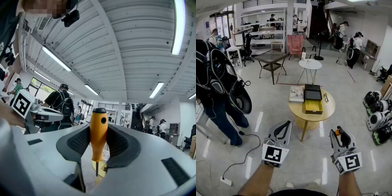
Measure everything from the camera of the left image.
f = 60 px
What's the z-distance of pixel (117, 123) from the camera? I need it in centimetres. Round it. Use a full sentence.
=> In this image, the depth of pixel (117, 123) is roughly 363 centimetres.
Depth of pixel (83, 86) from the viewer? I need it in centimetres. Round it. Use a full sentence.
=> From the lens, pixel (83, 86) is about 388 centimetres away.
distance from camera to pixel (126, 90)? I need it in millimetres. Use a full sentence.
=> In this image, the depth of pixel (126, 90) is roughly 2558 millimetres.
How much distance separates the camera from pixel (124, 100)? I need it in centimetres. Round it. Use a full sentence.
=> The depth of pixel (124, 100) is 409 centimetres.
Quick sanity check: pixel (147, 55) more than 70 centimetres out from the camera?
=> yes
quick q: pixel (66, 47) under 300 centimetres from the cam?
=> yes
